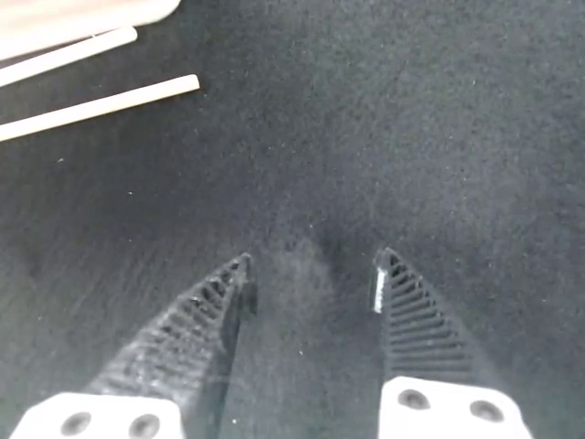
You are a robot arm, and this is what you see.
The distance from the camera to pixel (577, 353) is 5.9 inches.
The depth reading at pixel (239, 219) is 6.5 inches.
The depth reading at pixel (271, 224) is 6.5 inches.
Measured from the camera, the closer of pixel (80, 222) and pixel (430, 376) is pixel (430, 376).
